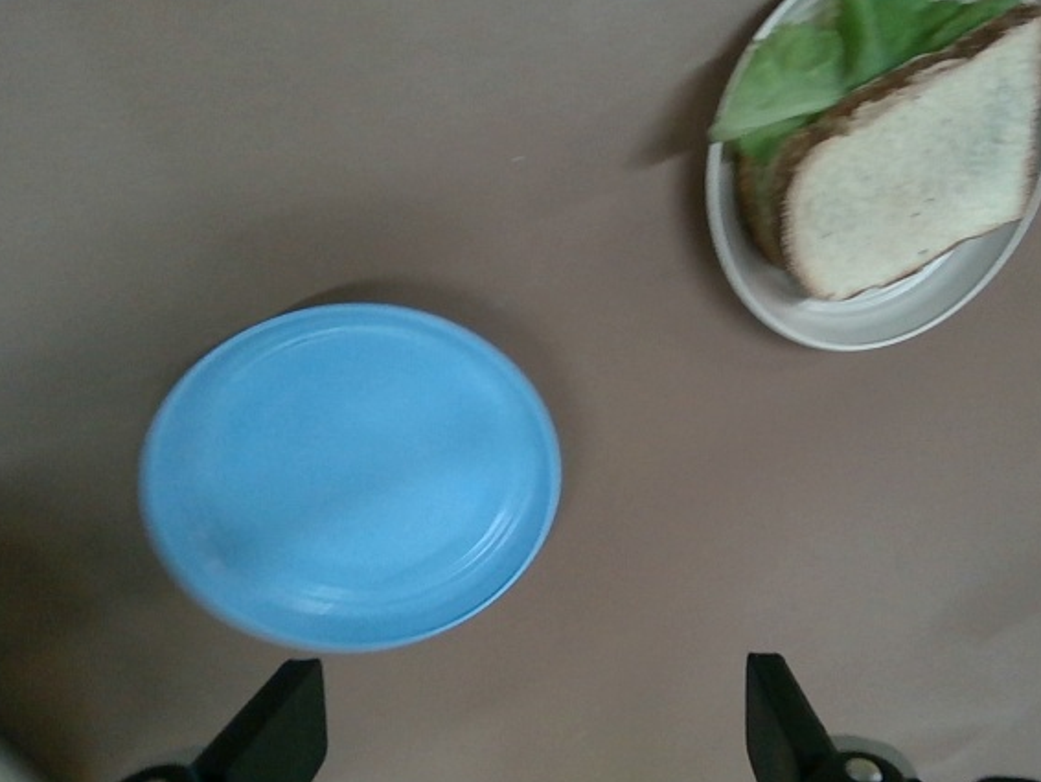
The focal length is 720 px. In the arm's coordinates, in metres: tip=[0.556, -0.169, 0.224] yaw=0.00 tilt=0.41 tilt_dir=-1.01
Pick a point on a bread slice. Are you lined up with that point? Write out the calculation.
Bread slice: pixel (920, 162)
Spot straight below the gripper: (466, 351)
Offset right in the picture ≈ 0.226 m
Offset up in the picture ≈ 0.083 m
Picture right, in the arm's axes = (cos(yaw), sin(yaw)) = (cos(0.00), sin(0.00)) = (1.000, 0.000)
Picture up, in the arm's axes = (-sin(yaw), cos(yaw)) = (0.000, 1.000)
Move = offset right × picture right + offset up × picture up = 0.226 × (1.000, 0.000) + 0.083 × (0.000, 1.000) = (0.226, 0.083) m
New position = tip + move = (0.556, -0.169) + (0.226, 0.083) = (0.782, -0.086) m
Length of the move = √(0.226² + 0.083²) = 0.241 m
Lined up (within 0.02 m)? 0.241 ≥ 0.02, so no
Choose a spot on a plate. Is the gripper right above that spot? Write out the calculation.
Plate: pixel (348, 483)
Spot straight below the gripper: (466, 351)
Offset right in the picture ≈ -0.067 m
Offset up in the picture ≈ -0.069 m
Picture right, in the arm's axes = (cos(yaw), sin(yaw)) = (cos(0.00), sin(0.00)) = (1.000, 0.000)
Picture up, in the arm's axes = (-sin(yaw), cos(yaw)) = (0.000, 1.000)
Move = offset right × picture right + offset up × picture up = -0.067 × (1.000, 0.000) + (-0.069) × (0.000, 1.000) = (-0.067, -0.069) m
New position = tip + move = (0.556, -0.169) + (-0.067, -0.069) = (0.489, -0.238) m
Length of the move = √((-0.067)² + (-0.069)²) = 0.096 m
Lined up (within 0.02 m)? 0.096 ≥ 0.02, so no
